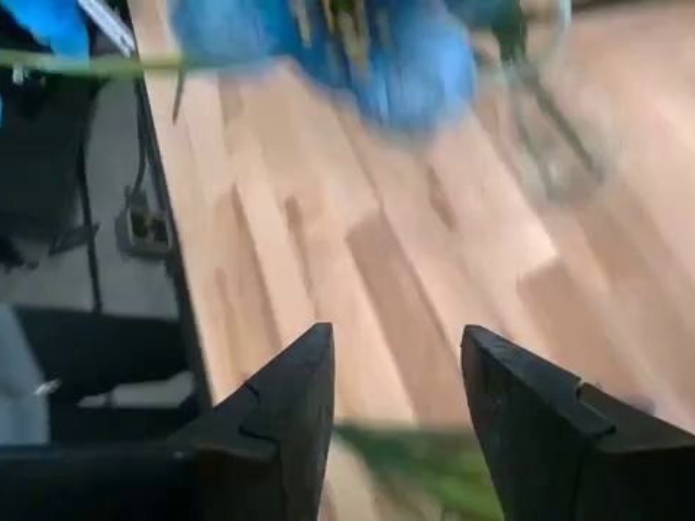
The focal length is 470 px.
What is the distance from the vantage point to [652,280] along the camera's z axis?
0.810ft

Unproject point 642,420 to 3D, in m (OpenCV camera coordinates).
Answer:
(0.040, 0.022, 0.062)

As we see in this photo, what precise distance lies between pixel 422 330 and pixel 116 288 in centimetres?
218.5

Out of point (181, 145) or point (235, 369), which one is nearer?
point (235, 369)

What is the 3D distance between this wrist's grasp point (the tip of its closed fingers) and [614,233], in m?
0.209

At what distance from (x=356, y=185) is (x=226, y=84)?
0.737 feet

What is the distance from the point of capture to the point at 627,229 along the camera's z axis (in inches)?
10.16

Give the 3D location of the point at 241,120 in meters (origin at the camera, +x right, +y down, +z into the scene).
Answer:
(-0.107, -0.141, 0.477)

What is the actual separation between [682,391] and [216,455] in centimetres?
26.6

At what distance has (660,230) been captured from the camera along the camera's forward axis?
249mm

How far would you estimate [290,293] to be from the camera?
395mm

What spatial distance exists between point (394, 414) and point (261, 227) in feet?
0.676

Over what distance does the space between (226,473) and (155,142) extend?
0.584 meters

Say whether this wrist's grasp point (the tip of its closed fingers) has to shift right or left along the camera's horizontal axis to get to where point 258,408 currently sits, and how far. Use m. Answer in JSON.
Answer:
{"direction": "left", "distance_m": 0.026}

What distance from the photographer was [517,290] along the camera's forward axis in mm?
287

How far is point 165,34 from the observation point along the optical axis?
596mm

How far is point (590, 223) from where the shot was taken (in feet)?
0.887

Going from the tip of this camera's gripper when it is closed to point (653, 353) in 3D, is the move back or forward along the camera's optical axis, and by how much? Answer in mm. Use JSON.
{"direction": "forward", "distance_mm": 131}

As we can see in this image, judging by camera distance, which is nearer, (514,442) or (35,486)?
(35,486)

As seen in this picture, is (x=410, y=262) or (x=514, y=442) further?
(x=410, y=262)

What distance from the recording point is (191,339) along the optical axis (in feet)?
1.501

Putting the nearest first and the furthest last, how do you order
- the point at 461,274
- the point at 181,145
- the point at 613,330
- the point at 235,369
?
1. the point at 613,330
2. the point at 461,274
3. the point at 235,369
4. the point at 181,145

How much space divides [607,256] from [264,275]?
0.270 meters

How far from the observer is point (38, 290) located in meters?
2.663

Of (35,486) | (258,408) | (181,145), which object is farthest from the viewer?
(181,145)

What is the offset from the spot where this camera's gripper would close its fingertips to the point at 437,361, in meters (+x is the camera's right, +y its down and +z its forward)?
(0.046, 0.048, 0.199)

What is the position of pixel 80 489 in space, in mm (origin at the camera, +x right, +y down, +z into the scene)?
(-21, 18, 37)
